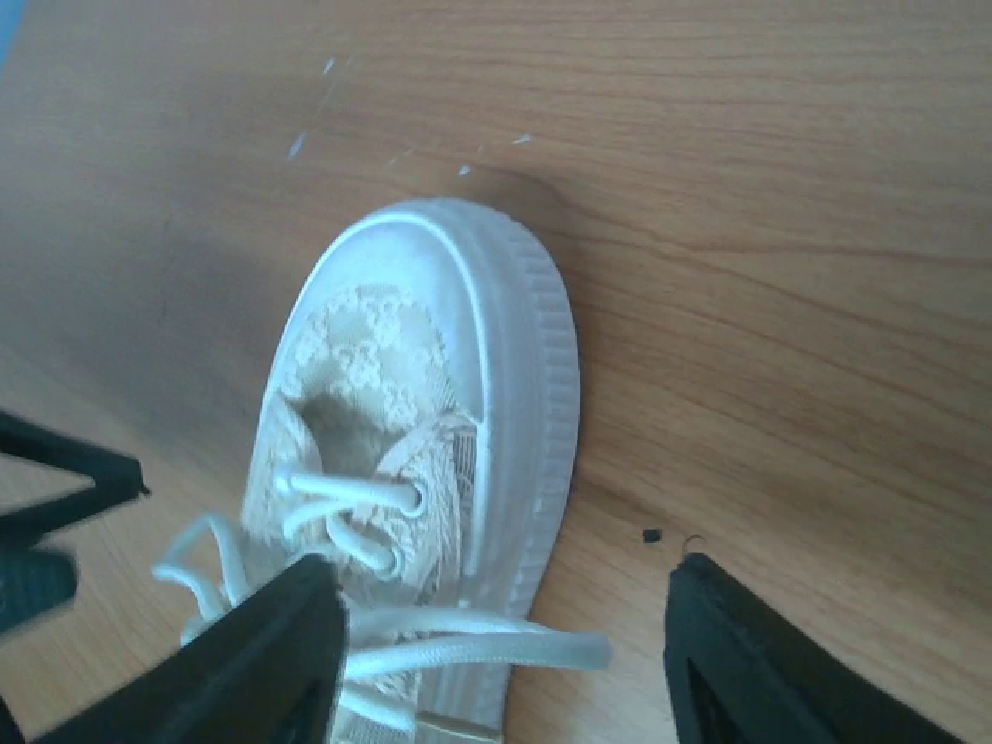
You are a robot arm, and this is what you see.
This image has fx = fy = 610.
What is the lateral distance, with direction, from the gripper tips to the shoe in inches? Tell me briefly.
Maybe 0.9 in left.
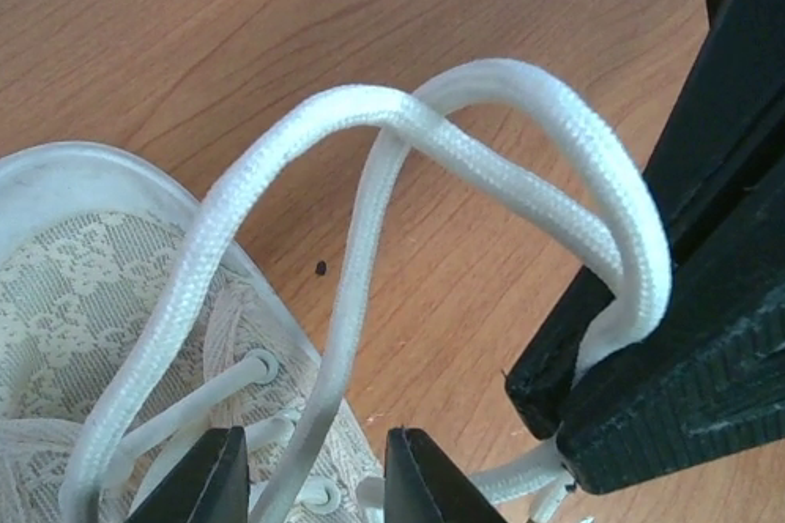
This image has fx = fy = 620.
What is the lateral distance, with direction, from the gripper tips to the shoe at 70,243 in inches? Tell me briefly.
Maybe 2.3 in left.
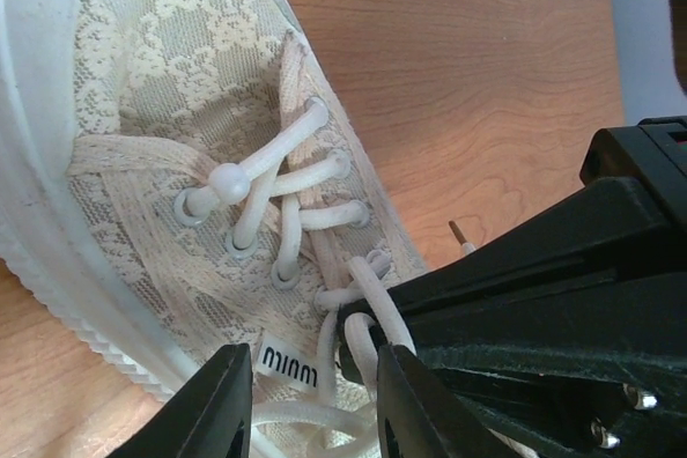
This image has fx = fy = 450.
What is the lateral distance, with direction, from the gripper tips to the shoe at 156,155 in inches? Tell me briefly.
Maybe 1.4 in left.
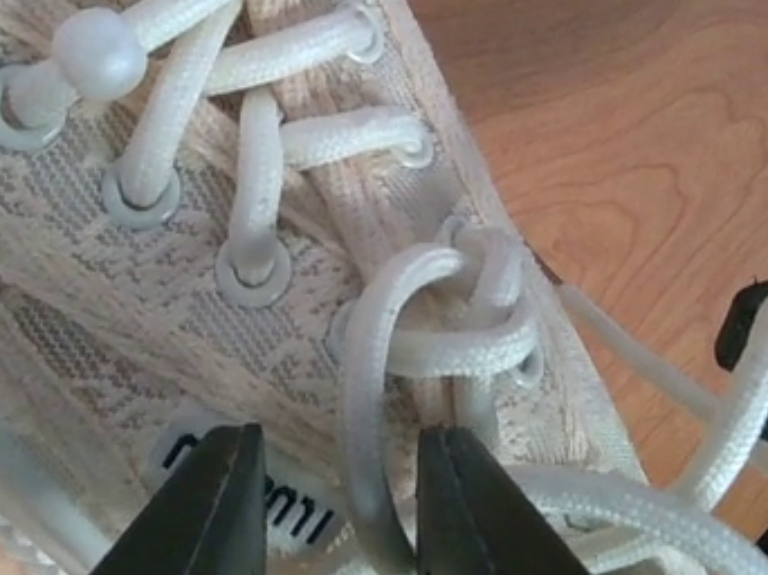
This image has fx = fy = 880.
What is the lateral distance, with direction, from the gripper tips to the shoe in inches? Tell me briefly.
Maybe 1.3 in left.
